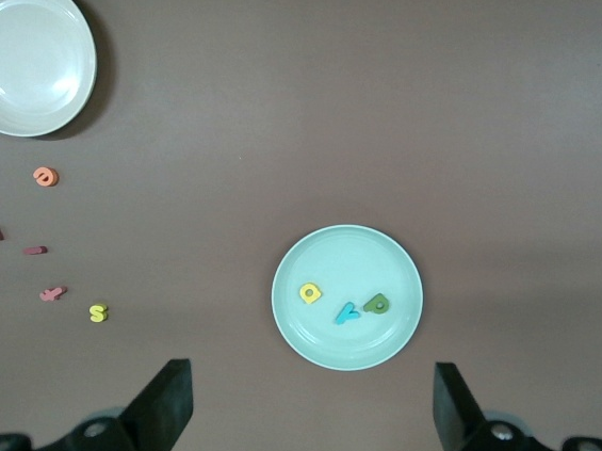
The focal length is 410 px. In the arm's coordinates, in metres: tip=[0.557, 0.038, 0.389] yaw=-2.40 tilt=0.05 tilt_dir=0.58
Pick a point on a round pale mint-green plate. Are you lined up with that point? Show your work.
Round pale mint-green plate: pixel (348, 331)
Spot straight below the gripper: (346, 235)
Error right in the picture ≈ 0.002 m
Error up in the picture ≈ -0.134 m
Picture right, in the arm's axes = (cos(yaw), sin(yaw)) = (cos(-2.40), sin(-2.40)) = (-0.737, -0.675)
Picture up, in the arm's axes = (-sin(yaw), cos(yaw)) = (0.675, -0.737)
Move = error right × picture right + error up × picture up = 0.002 × (-0.737, -0.675) + (-0.134) × (0.675, -0.737) = (-0.092, 0.097) m
Target = tip + move = (0.557, 0.038) + (-0.092, 0.097) = (0.465, 0.135) m
Length of the move = √((-0.092)² + 0.097²) = 0.134 m
Lined up (within 0.02 m)? 0.134 ≥ 0.02, so no
